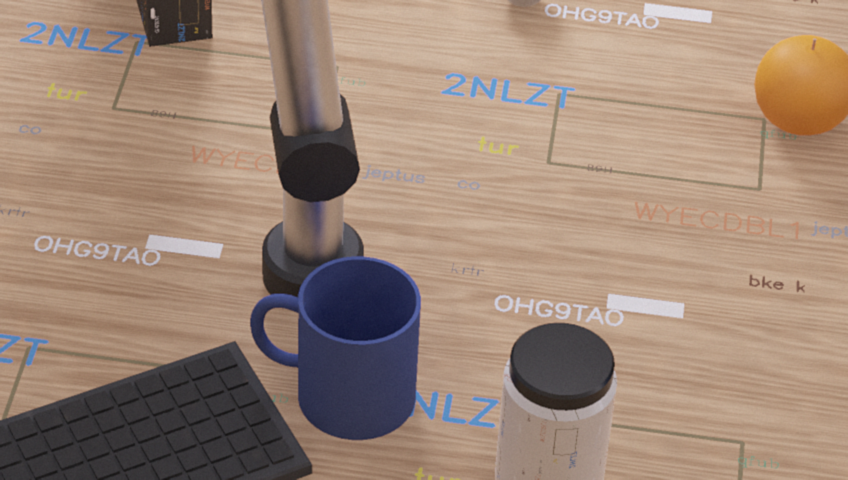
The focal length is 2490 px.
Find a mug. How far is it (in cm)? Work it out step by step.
Position in the image: (347, 370)
Edges: (312, 272), (398, 426)
Size in the image = sqrt((398 - 312)^2 + (426 - 272)^2) = 176 px
Actual size: about 12.6 cm
Distance from the camera = focal length * actual size / size in the image = 2490 * 12.6 / 176 = 178.3 cm
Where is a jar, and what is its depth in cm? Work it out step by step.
Position in the image: (556, 405)
Edges: (502, 398), (613, 408)
Size in the image = sqrt((613 - 502)^2 + (408 - 398)^2) = 111 px
Actual size: about 7.4 cm
Distance from the camera = focal length * actual size / size in the image = 2490 * 7.4 / 111 = 166.0 cm
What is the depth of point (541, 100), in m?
2.028
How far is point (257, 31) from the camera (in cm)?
207.6
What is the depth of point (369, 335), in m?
1.801
